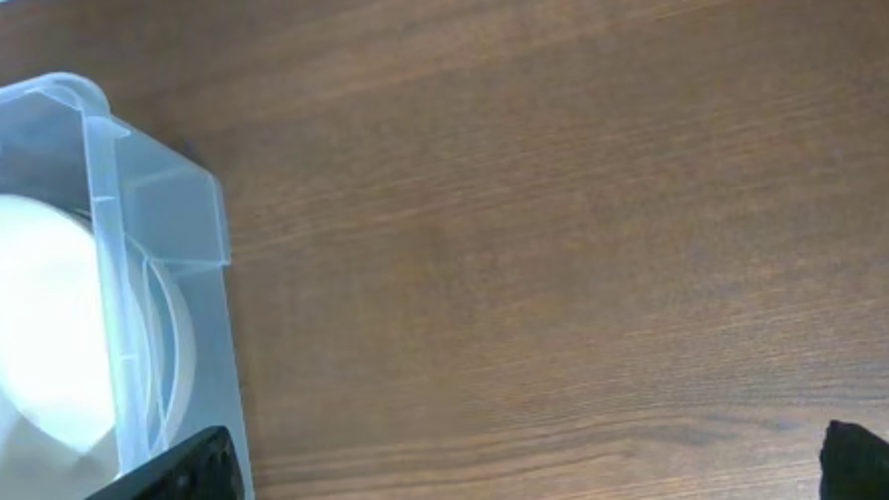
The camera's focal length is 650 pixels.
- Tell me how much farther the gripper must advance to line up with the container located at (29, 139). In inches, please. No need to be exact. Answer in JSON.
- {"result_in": 12}
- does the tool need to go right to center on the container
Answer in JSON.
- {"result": false}
